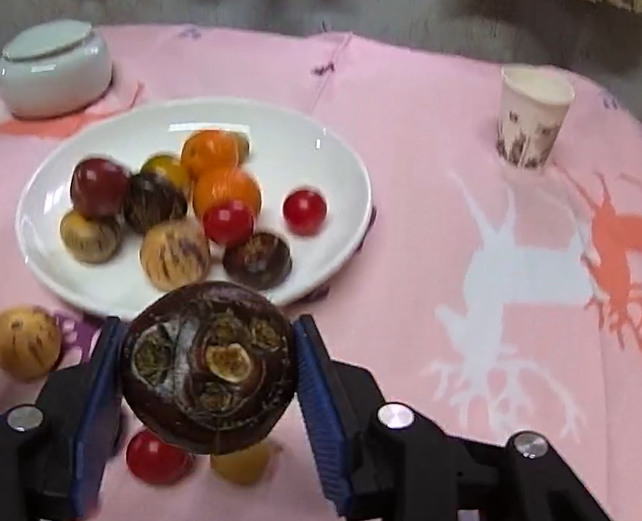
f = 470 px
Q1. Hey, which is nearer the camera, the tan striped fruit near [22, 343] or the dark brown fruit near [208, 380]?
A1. dark brown fruit

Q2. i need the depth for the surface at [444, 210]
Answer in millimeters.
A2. 364

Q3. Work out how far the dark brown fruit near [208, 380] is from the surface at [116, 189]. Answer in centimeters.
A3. 20.8

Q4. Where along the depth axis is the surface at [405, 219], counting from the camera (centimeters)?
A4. 35.4

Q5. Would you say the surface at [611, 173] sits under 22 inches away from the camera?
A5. yes

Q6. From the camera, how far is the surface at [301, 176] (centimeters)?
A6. 37.1

